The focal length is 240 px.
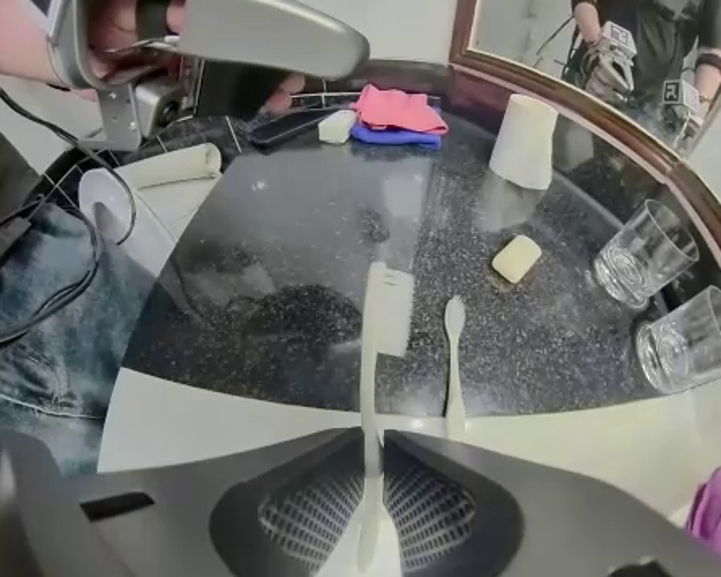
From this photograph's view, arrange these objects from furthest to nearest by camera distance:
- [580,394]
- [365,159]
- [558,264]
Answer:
1. [365,159]
2. [558,264]
3. [580,394]

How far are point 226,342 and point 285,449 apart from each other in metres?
0.14

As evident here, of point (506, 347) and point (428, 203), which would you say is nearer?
point (506, 347)

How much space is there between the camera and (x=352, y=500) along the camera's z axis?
3.51 inches

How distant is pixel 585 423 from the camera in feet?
0.43

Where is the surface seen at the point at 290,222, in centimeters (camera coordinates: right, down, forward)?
(-7.6, -7.2, 25.9)

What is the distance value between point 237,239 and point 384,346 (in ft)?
0.64

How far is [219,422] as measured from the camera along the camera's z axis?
15.5cm

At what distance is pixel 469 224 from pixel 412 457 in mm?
236

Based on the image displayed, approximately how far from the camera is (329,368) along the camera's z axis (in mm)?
174

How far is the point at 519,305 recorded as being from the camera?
192 millimetres

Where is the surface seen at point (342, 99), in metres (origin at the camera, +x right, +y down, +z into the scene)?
(-0.040, -0.380, 0.425)

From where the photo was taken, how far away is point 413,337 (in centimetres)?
18.4

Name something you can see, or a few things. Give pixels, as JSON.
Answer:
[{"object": "slim white plastic toothbrush", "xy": [388, 307]}]

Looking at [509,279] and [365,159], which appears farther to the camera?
[365,159]

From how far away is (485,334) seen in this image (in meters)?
0.18

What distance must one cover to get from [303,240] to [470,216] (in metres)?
0.18

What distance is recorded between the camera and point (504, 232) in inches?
9.41
